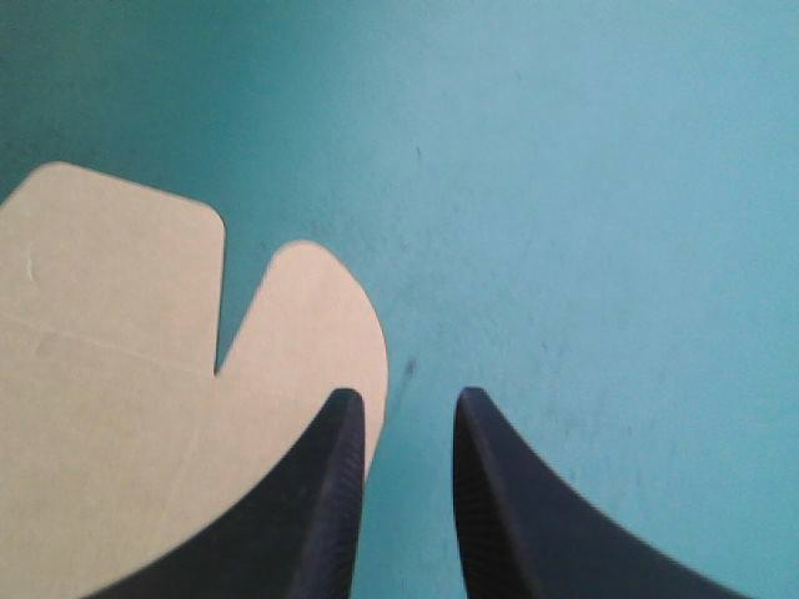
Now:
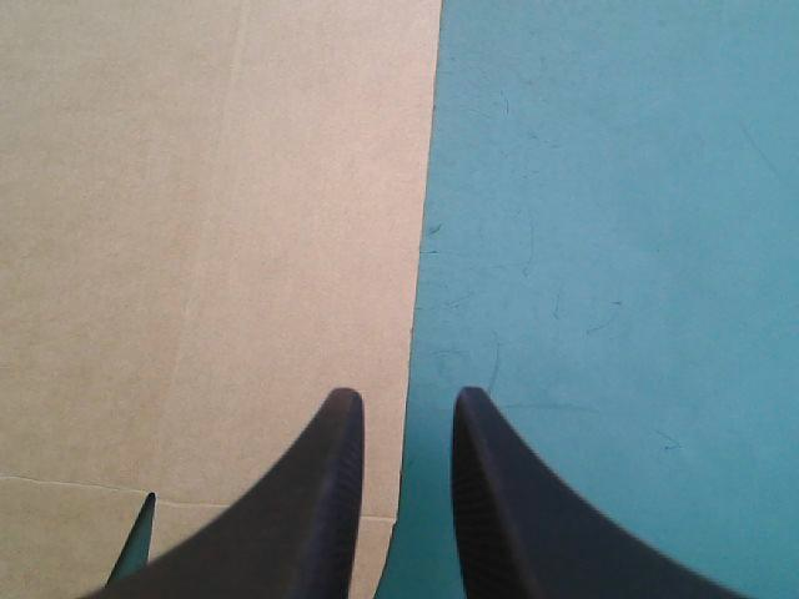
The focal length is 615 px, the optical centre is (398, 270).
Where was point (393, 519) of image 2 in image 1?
out of view
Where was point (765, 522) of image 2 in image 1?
out of view
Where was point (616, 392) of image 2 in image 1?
out of view
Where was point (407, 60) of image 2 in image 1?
hidden
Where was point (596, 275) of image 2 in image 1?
out of view
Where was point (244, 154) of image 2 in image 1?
out of view
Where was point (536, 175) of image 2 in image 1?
out of view
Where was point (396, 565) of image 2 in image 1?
out of view
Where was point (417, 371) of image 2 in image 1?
out of view
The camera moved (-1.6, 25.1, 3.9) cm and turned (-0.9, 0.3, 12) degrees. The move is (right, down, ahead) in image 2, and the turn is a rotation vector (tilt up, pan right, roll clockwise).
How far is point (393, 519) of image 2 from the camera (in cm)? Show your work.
In image 1: out of view, so can't triangulate
Depth ≈ 25.8 cm
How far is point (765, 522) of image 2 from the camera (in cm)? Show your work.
In image 1: out of view, so can't triangulate
Depth ≈ 25.8 cm
